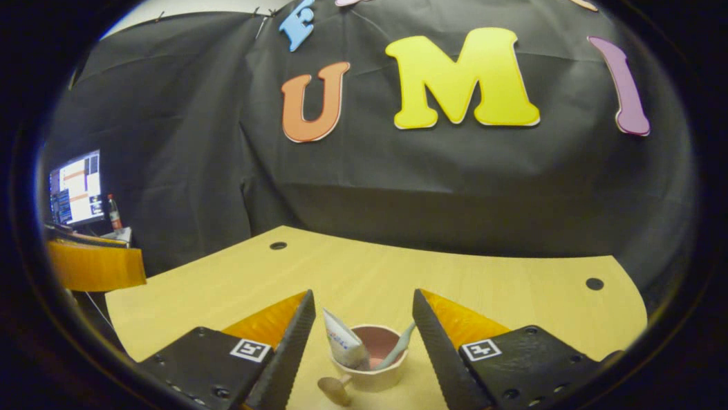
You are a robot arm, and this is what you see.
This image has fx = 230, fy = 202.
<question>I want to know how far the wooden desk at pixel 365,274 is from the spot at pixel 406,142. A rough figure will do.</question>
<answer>Somewhere around 0.36 metres.</answer>
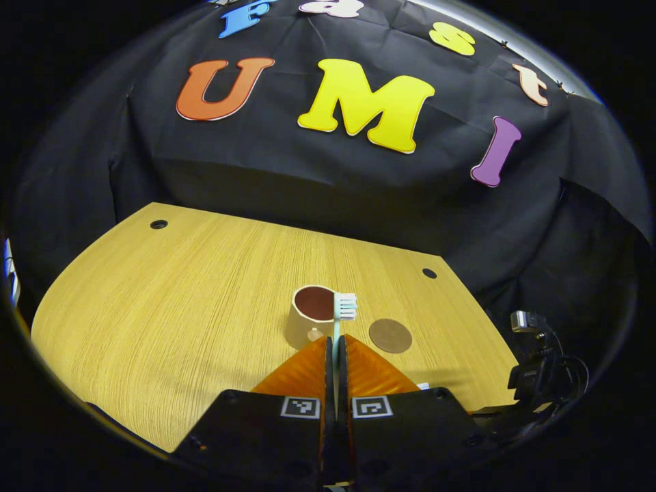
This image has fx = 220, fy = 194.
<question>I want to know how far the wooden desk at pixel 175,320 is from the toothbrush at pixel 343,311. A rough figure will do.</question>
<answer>Somewhere around 0.29 metres.</answer>
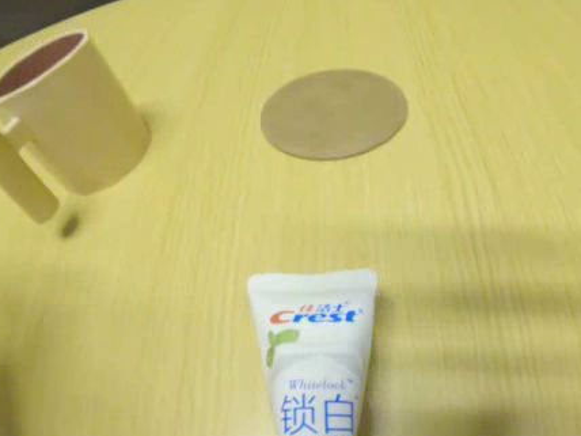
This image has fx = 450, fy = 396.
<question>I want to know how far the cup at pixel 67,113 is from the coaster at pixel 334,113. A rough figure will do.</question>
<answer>Somewhere around 0.16 metres.</answer>
